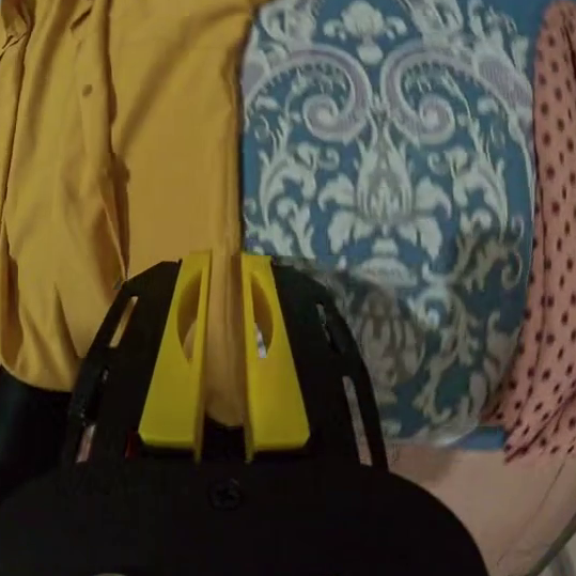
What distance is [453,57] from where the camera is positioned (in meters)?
0.212

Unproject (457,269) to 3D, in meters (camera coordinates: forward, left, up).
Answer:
(0.244, -0.149, 0.013)

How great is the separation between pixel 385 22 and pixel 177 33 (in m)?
0.226

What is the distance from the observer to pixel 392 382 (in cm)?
26.6

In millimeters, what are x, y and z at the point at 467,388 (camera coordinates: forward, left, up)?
(252, -170, -94)

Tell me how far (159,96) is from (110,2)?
9.56 inches

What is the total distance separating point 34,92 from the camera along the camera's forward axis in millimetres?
294

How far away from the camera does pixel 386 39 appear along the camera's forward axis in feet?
0.729

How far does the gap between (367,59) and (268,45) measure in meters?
0.102

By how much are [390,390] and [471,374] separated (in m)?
0.078

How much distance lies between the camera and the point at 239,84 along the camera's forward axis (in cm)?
26.0

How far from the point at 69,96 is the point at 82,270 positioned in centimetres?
25.6

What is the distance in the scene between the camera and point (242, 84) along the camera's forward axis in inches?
10.22

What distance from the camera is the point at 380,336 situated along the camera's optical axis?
0.867ft

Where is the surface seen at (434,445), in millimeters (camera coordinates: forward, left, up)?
(265, -151, -155)

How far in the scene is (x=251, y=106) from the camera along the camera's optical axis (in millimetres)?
261

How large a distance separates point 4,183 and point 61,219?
228 millimetres

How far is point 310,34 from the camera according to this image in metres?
0.235
